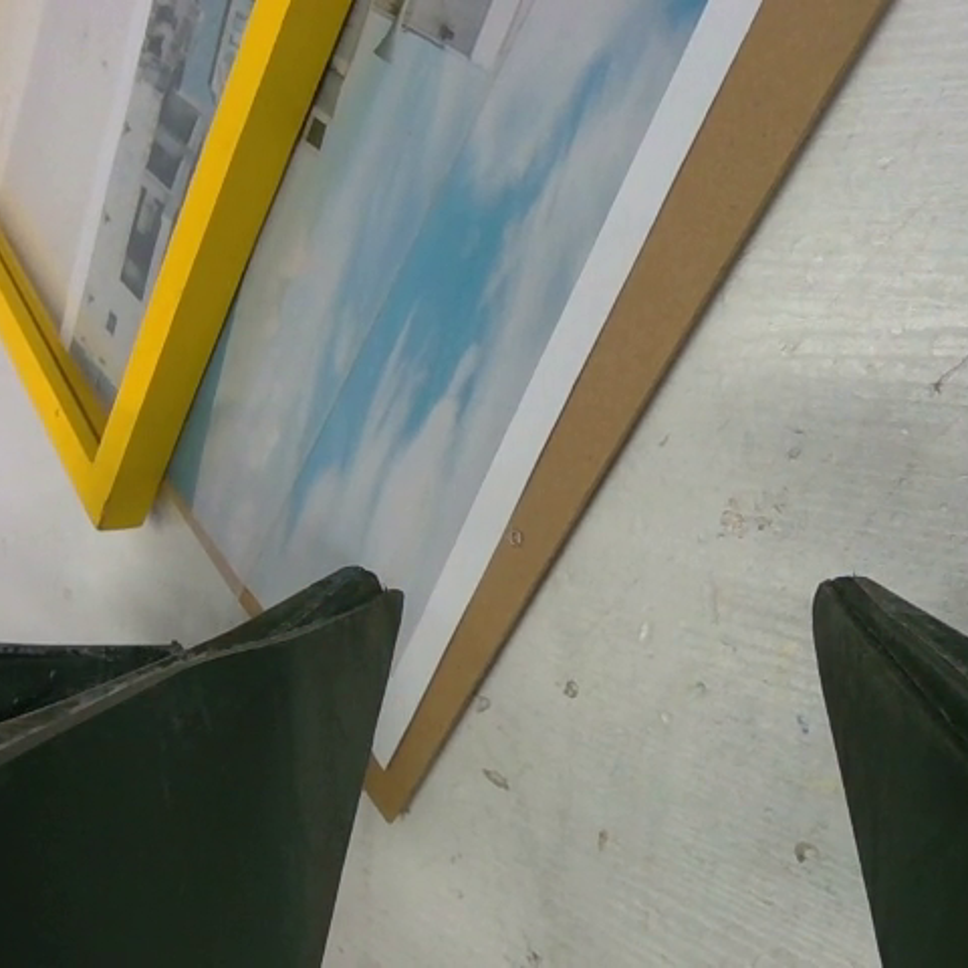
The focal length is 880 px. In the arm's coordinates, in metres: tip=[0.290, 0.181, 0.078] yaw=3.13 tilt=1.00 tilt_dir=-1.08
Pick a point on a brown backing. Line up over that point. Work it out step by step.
Brown backing: at (680, 283)
Going straight down, the gripper lands at: (792, 549)
Error right in the image ≈ -0.030 m
Error up in the image ≈ 0.066 m
Image right, in the arm's axes = (cos(yaw), sin(yaw)) = (cos(3.13), sin(3.13)) = (-1.000, 0.012)
Image up, in the arm's axes = (-sin(yaw), cos(yaw)) = (-0.012, -1.000)
Move = error right × image right + error up × image up = -0.030 × (-1.000, 0.012) + 0.066 × (-0.012, -1.000) = (0.029, -0.066) m
Target = tip + move = (0.290, 0.181) + (0.029, -0.066) = (0.319, 0.115) m
Distance to move = √(0.029² + (-0.066)²) = 0.072 m
Already lined up (within 0.02 m)? 0.072 ≥ 0.02, so no
